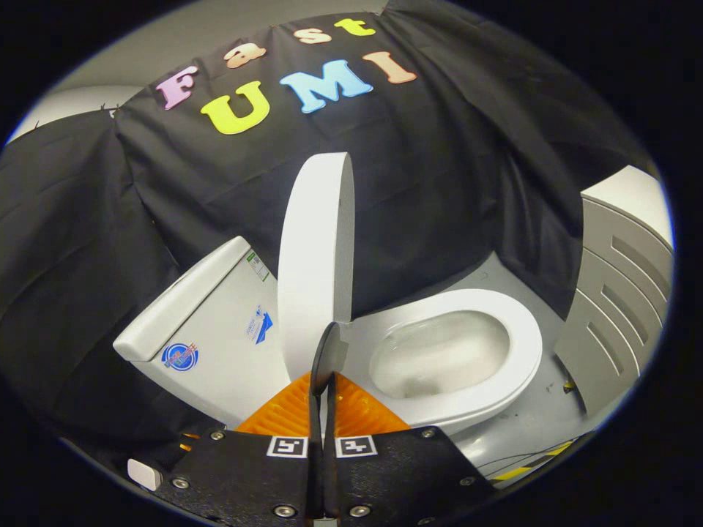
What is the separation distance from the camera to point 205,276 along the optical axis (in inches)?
13.36

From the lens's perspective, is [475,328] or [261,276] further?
[261,276]

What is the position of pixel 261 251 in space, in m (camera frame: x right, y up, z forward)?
(-0.409, 0.066, 1.037)

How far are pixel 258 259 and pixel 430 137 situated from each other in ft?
3.47

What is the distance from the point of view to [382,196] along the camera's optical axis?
3.496 feet

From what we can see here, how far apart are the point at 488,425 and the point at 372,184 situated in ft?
3.76

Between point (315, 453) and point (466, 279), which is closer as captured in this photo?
point (315, 453)

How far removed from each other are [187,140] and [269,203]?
0.59 meters

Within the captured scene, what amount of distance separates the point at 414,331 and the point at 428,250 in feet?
2.55

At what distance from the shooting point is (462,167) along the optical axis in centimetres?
106.8

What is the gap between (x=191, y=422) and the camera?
0.67 metres

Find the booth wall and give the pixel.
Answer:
(71, 256)

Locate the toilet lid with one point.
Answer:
[316,256]

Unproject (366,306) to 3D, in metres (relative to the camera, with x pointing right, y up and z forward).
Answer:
(0.080, -0.252, 1.218)

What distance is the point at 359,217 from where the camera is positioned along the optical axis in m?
1.08

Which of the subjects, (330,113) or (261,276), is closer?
(261,276)

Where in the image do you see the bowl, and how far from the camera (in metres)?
(438,355), 0.474 metres

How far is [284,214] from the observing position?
101.7 centimetres

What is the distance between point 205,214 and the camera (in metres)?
0.92

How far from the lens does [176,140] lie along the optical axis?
2.577ft
